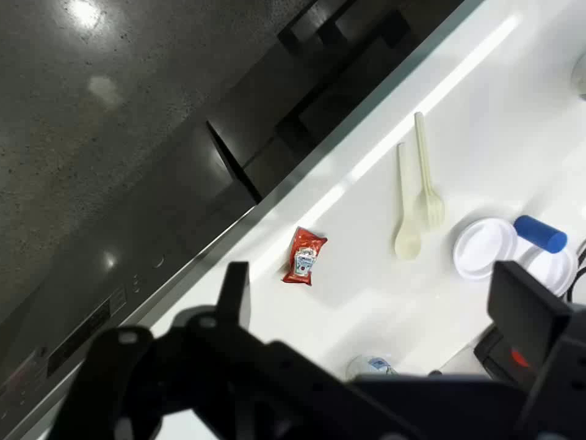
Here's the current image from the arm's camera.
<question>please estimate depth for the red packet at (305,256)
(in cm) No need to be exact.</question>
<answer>52 centimeters.</answer>
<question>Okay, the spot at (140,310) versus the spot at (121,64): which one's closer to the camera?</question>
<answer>The spot at (140,310).</answer>
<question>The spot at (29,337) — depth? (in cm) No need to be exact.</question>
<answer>87 centimeters.</answer>
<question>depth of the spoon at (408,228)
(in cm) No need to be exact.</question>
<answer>55 centimeters.</answer>
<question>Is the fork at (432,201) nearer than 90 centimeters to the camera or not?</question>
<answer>Yes.</answer>
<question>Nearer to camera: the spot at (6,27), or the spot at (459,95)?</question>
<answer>The spot at (459,95).</answer>
